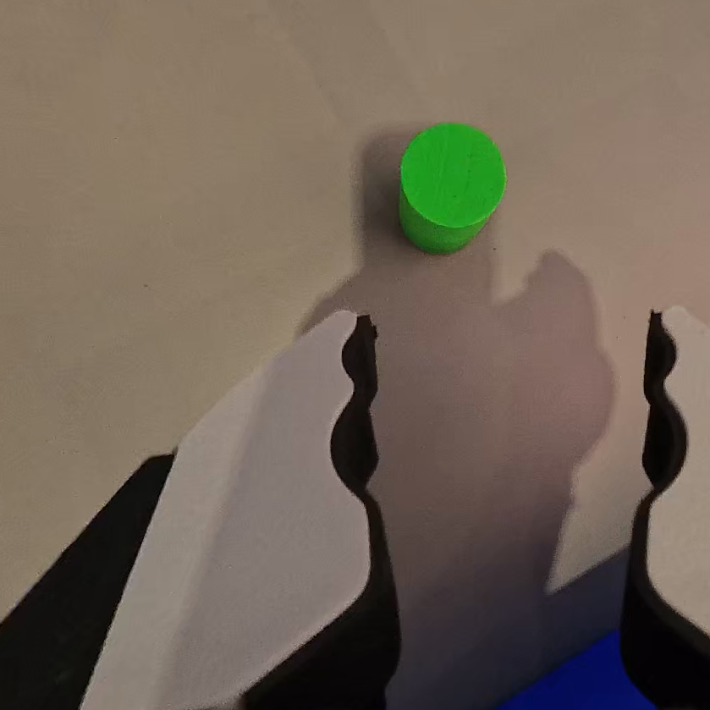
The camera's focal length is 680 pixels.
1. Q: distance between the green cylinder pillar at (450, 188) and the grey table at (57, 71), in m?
0.151
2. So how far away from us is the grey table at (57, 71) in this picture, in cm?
26.6
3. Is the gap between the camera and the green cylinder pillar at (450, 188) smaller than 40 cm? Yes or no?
Yes.
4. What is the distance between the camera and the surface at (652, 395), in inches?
4.7
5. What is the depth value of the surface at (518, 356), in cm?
25.7
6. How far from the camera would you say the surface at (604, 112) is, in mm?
254
